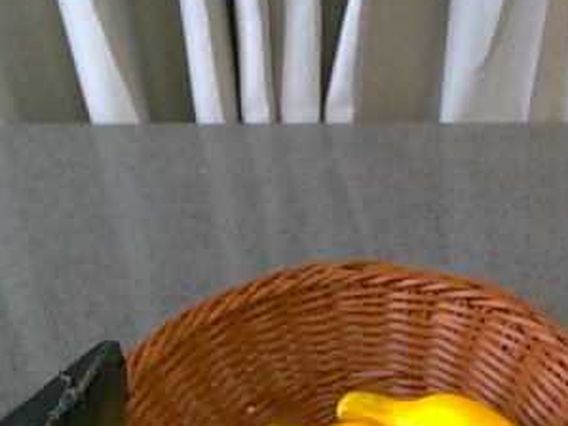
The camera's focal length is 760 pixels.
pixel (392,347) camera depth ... 387 mm.
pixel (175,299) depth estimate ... 489 mm.
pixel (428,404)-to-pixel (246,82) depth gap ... 325 mm.
